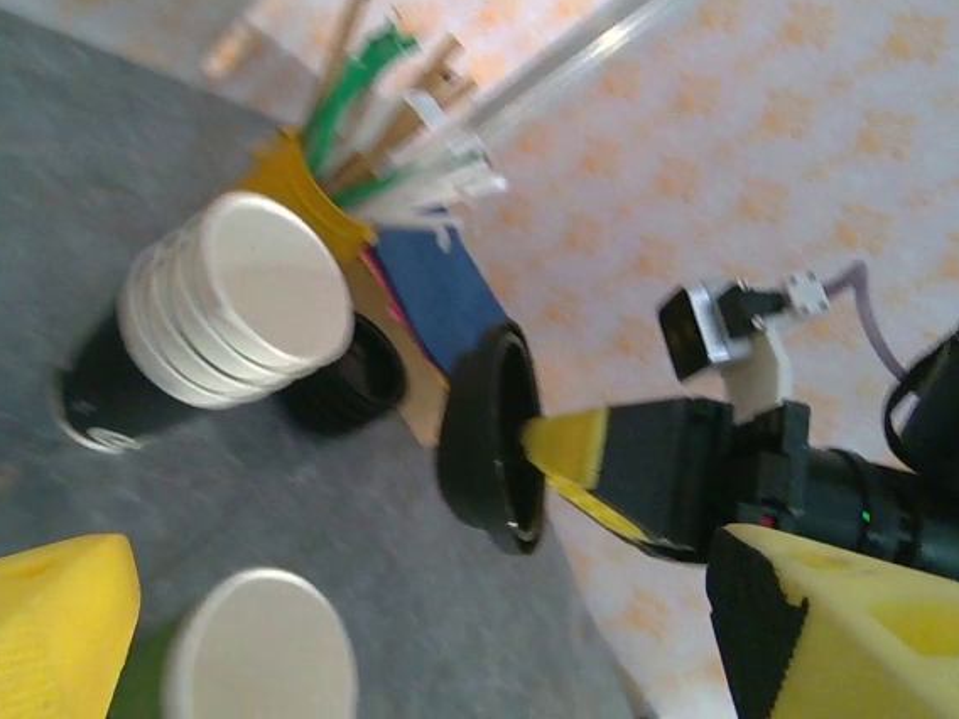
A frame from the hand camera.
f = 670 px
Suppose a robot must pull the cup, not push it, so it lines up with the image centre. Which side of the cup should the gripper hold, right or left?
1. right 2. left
1
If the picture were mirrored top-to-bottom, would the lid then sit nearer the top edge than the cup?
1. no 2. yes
1
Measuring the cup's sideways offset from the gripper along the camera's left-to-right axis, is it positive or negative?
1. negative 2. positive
1
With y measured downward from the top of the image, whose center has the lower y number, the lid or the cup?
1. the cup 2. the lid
2
